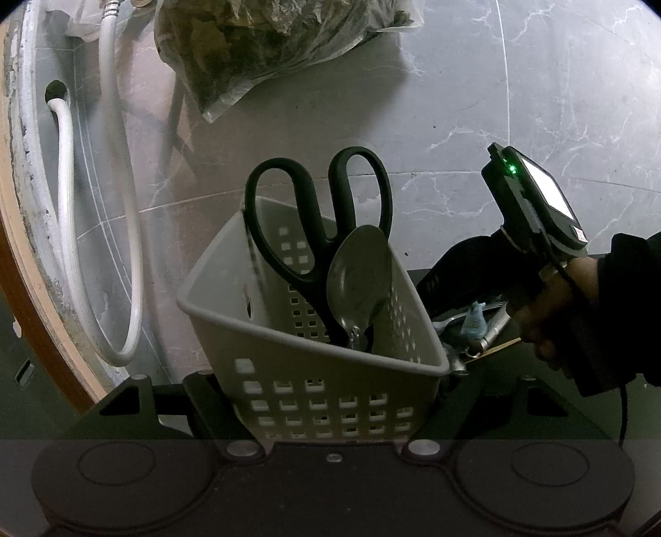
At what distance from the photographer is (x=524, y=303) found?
0.627 ft

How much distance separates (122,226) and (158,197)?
79 mm

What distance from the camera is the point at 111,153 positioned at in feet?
1.039

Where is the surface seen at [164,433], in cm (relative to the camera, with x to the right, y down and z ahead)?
(-4.2, 3.6, 6.2)

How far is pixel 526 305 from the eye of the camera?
7.43 inches

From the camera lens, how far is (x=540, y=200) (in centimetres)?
15.5

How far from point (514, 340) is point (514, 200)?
188 millimetres

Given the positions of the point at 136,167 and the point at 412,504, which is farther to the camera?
the point at 136,167

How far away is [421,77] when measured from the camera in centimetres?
30.7

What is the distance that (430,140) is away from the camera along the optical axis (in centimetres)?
34.7

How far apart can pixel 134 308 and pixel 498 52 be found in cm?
59.7

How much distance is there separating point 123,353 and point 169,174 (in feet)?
0.766

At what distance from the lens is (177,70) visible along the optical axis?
183mm

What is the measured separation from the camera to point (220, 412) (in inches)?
3.10

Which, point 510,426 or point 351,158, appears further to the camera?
point 351,158

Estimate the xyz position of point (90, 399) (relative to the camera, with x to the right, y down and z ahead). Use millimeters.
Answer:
(-388, 175, 350)

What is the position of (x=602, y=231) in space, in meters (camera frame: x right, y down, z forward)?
(0.497, -0.106, 0.423)

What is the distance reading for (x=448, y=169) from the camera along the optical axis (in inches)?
14.42

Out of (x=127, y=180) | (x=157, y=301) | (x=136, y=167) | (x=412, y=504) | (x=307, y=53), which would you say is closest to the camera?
(x=412, y=504)

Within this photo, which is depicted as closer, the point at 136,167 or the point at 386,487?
the point at 386,487

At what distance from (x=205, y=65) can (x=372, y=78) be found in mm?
204

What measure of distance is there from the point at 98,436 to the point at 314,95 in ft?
1.219

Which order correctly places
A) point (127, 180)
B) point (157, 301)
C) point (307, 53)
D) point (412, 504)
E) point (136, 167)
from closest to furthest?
point (412, 504)
point (307, 53)
point (127, 180)
point (136, 167)
point (157, 301)
